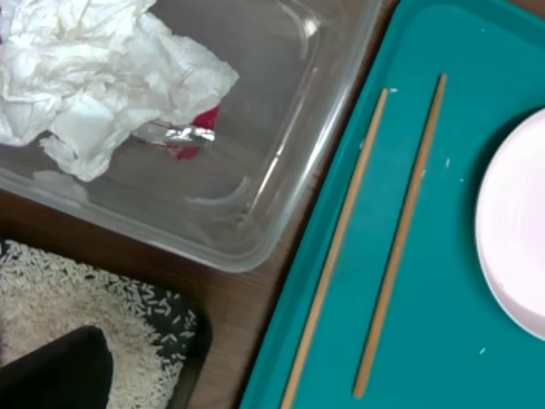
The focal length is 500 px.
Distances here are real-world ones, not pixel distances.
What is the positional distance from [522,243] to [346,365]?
16.0 centimetres

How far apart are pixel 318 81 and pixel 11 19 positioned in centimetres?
18.1

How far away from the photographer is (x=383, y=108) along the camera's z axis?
34.9 centimetres

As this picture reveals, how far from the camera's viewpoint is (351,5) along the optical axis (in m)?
0.286

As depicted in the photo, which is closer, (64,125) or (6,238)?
(64,125)

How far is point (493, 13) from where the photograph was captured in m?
0.348

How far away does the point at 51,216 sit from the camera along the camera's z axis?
0.344 m

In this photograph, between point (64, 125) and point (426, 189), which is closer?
point (64, 125)

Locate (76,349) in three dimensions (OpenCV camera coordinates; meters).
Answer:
(-0.032, 0.024, 0.092)

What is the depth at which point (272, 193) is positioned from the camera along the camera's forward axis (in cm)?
34.6

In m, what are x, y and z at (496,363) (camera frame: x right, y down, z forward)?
(0.169, 0.121, 0.364)

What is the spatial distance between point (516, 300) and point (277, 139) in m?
0.215

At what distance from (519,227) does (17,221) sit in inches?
13.58

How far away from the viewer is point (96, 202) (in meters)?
0.338

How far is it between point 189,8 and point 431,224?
0.225m

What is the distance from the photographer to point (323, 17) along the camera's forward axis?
342 millimetres

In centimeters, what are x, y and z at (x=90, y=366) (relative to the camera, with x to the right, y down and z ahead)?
(-3.2, 2.9, 9.7)

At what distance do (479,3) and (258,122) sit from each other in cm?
18.6

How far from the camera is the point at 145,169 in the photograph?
1.118ft

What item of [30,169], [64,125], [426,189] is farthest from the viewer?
[426,189]

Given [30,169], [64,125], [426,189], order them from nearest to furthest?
[64,125]
[30,169]
[426,189]

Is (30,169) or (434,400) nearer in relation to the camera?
(30,169)

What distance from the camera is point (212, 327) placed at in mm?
352
